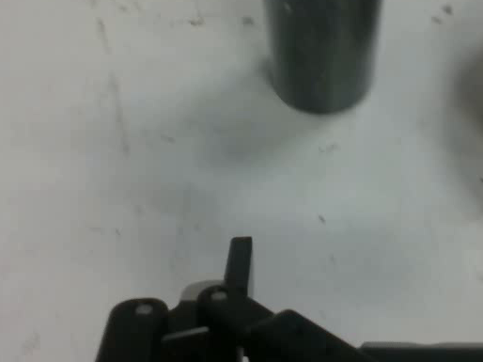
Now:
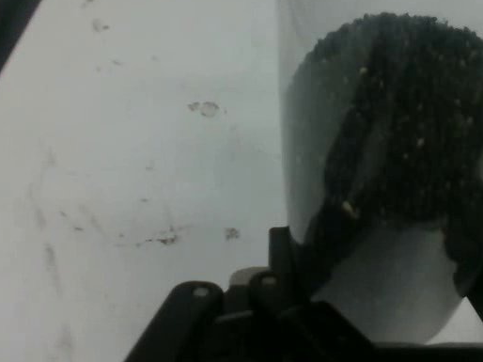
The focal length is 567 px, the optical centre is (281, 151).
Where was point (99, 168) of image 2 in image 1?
out of view
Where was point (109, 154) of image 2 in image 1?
out of view
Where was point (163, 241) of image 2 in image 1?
[193, 23]
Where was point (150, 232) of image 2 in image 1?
[182, 16]
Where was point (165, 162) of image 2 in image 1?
out of view
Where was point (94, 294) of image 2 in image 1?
[136, 55]
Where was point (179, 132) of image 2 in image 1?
out of view
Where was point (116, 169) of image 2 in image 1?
out of view
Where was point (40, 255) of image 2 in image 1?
[93, 25]
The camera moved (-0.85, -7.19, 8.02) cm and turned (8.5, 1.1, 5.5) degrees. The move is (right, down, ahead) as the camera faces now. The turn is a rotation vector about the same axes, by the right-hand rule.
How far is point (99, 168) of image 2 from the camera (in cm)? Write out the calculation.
In image 1: out of view, so can't triangulate
Depth: about 34.6 cm
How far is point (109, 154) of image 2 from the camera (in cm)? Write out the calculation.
In image 1: out of view, so can't triangulate
Depth: about 35.2 cm
